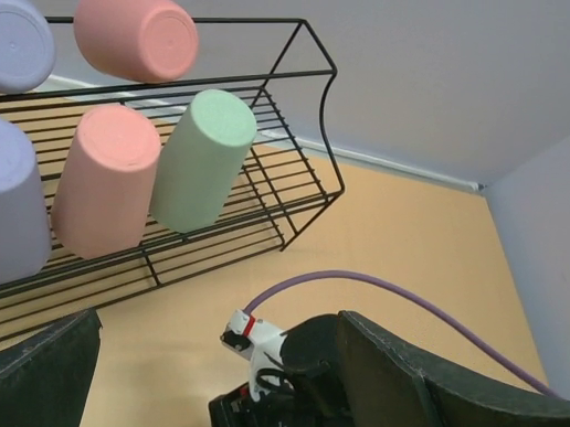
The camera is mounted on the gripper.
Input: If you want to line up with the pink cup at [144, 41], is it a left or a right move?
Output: left
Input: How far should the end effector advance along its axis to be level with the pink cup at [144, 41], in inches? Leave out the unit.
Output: 10.0
